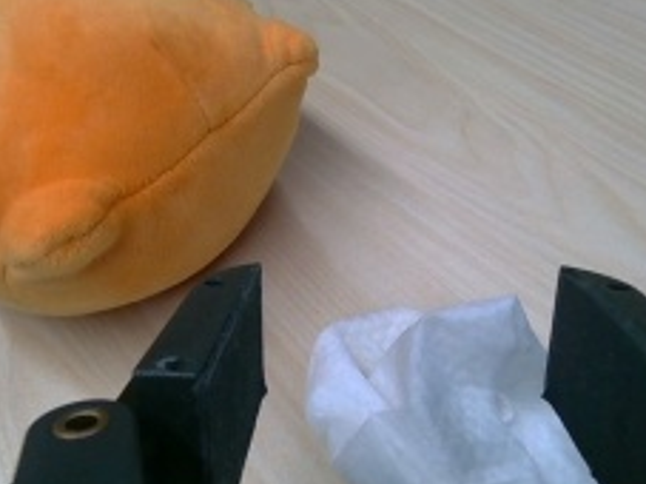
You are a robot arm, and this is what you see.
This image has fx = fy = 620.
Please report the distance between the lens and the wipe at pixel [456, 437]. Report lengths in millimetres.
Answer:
121
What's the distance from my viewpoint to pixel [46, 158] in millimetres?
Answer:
156
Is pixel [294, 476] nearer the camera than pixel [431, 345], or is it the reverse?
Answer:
pixel [431, 345]
